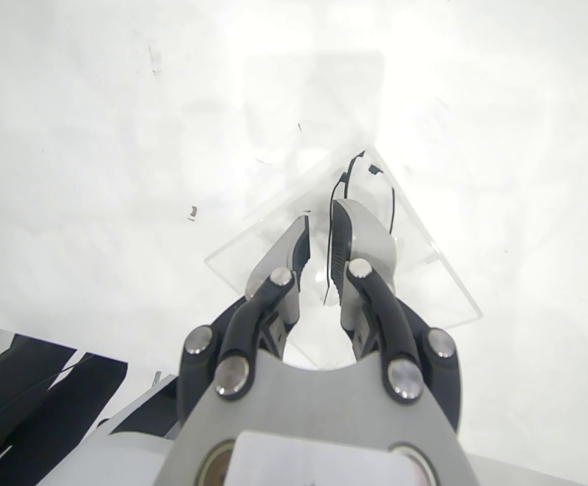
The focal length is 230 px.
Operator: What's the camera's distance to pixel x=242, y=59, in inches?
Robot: 4 inches.
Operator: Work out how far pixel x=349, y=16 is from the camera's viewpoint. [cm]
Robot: 8 centimetres.
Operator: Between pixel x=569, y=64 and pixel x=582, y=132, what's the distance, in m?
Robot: 0.03 metres.
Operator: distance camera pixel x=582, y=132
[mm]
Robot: 80 millimetres.
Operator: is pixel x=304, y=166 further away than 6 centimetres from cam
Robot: Yes.
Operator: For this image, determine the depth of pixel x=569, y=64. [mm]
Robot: 69 millimetres.
